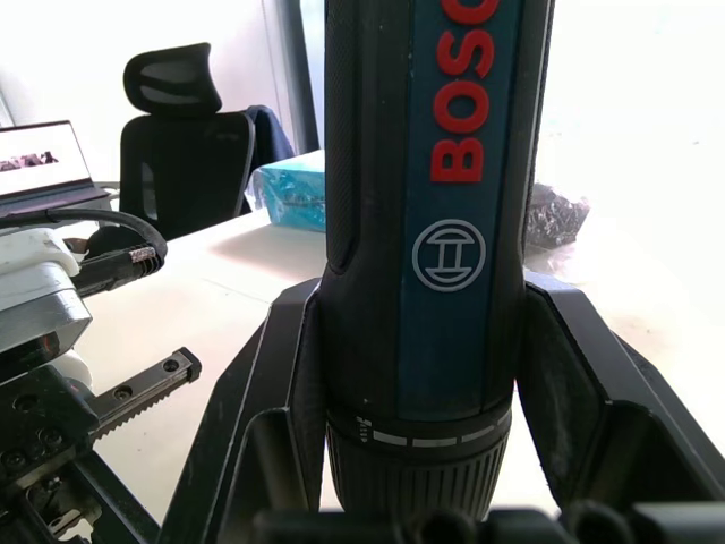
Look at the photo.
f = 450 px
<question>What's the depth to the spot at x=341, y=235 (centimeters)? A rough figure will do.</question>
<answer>7 cm</answer>
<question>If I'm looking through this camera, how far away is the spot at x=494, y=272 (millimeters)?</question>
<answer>69 mm</answer>
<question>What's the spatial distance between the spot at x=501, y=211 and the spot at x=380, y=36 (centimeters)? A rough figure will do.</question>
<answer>3 cm</answer>
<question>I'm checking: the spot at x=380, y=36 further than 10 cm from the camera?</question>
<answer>no</answer>
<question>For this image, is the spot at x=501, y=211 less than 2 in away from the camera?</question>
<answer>no</answer>
